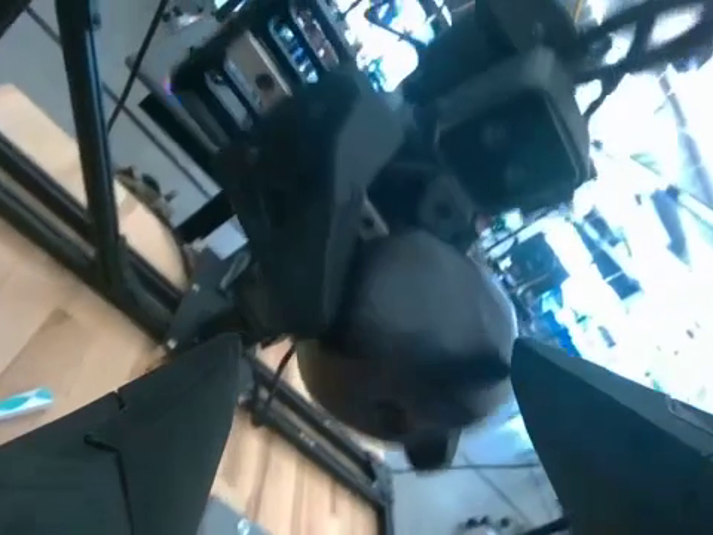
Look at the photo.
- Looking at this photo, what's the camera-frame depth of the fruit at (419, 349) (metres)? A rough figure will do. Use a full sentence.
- The fruit at (419, 349) has a depth from the camera of 0.12 m.
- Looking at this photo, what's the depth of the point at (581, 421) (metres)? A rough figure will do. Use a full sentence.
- The point at (581, 421) has a depth from the camera of 0.08 m.
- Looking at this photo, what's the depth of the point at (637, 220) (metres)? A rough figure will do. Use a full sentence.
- The point at (637, 220) has a depth from the camera of 4.46 m.
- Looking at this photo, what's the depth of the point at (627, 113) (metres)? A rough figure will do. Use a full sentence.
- The point at (627, 113) has a depth from the camera of 4.29 m.
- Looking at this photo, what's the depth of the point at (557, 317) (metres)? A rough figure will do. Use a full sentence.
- The point at (557, 317) has a depth from the camera of 4.79 m.
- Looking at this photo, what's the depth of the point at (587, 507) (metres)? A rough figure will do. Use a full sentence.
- The point at (587, 507) has a depth from the camera of 0.08 m.
